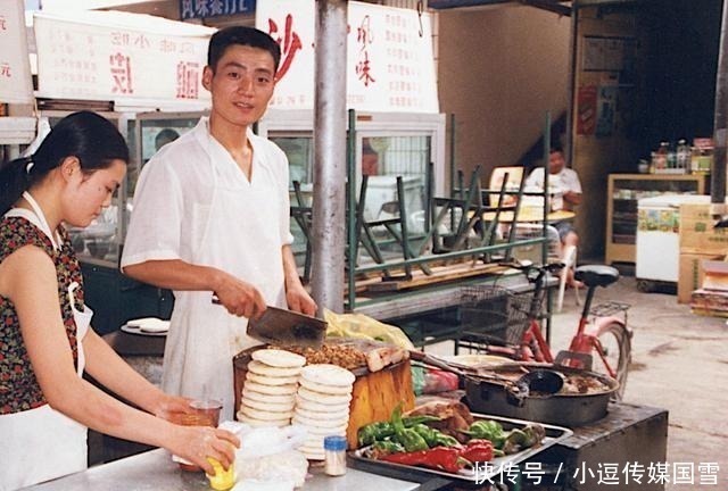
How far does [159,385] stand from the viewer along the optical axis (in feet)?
12.1

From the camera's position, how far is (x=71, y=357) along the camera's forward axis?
2.24m

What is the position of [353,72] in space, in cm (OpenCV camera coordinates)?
(-6, -99, 519)

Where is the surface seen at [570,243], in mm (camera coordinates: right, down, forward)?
(2403, -20, 10555)

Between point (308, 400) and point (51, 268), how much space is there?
30.8 inches

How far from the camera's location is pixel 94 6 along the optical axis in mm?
8047

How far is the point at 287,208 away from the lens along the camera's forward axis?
3.42m

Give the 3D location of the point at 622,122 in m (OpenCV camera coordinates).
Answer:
(3.93, -1.87, 13.77)

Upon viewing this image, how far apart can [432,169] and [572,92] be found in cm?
665

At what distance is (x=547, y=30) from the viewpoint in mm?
14445

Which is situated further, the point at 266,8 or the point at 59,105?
the point at 59,105

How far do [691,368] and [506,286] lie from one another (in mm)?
2648

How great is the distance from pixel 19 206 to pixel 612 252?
11118 millimetres

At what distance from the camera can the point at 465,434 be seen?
2.81m

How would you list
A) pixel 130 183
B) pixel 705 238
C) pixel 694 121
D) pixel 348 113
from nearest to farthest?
1. pixel 348 113
2. pixel 130 183
3. pixel 705 238
4. pixel 694 121

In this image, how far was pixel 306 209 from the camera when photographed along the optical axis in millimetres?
5410

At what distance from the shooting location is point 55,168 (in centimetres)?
236

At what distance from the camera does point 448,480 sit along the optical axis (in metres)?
2.44

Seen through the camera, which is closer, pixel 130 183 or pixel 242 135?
pixel 242 135

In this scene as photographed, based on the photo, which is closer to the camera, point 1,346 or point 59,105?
point 1,346

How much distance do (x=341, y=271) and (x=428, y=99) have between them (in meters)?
1.96

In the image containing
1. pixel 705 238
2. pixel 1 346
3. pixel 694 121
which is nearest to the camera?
pixel 1 346

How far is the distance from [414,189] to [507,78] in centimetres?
757
